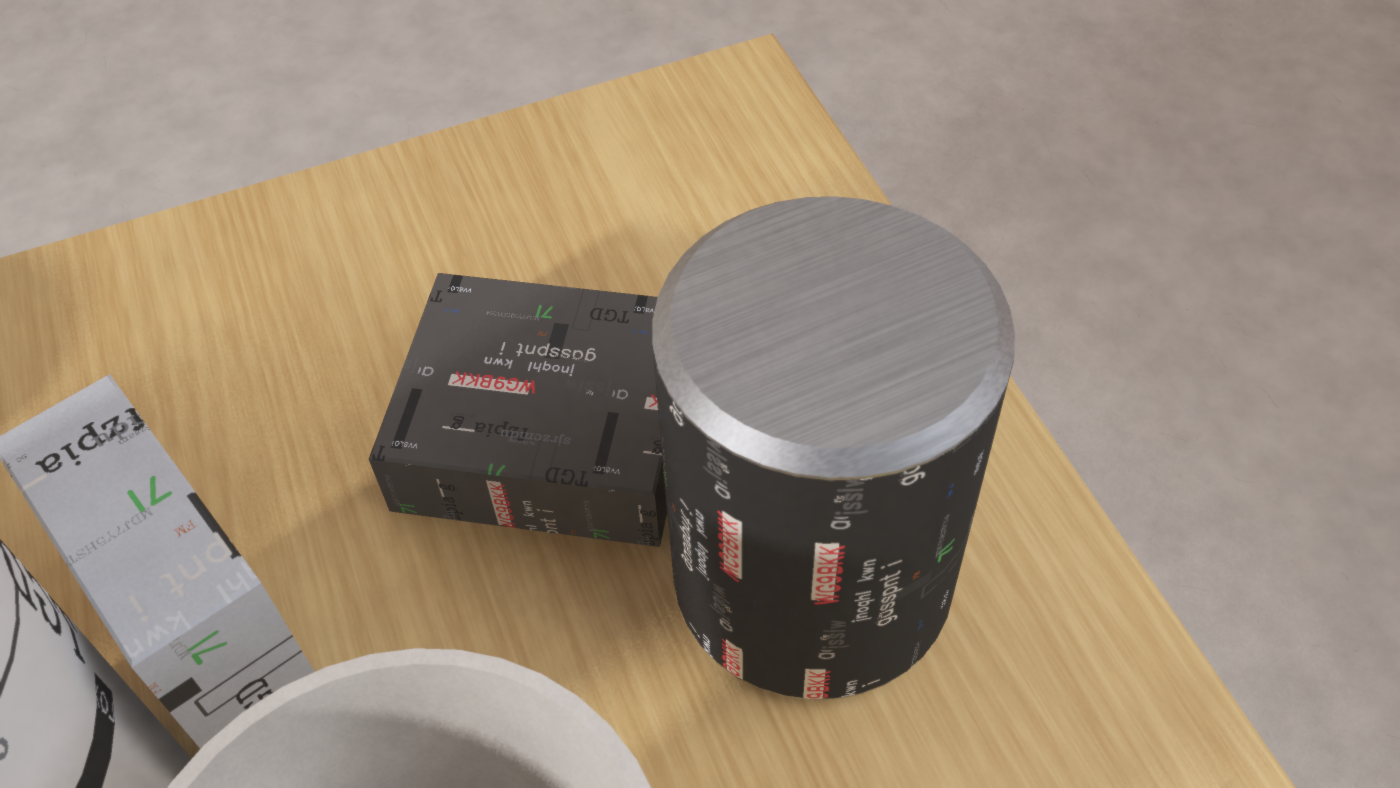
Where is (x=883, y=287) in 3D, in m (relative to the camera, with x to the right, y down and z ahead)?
(0.038, -0.022, 0.278)

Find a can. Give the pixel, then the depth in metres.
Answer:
(825,436), 0.257 metres

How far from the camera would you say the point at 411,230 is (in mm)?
443

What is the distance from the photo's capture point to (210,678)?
0.275m

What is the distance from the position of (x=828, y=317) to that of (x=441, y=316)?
0.488 ft

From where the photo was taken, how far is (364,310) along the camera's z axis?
0.423 meters

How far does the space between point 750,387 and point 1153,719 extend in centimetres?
15.0

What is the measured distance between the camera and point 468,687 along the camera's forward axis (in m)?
0.245

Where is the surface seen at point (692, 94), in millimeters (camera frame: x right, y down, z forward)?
(-3, -106, 479)

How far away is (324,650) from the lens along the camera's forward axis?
35.4 cm

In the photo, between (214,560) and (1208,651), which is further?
(1208,651)

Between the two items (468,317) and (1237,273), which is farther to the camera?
(1237,273)

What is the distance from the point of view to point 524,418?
1.189 feet

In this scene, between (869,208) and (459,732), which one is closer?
(459,732)

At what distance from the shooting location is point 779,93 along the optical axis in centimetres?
47.8

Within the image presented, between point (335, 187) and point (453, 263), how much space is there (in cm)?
5.6

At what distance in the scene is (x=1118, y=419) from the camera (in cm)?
138.6

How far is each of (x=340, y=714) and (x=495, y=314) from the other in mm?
160
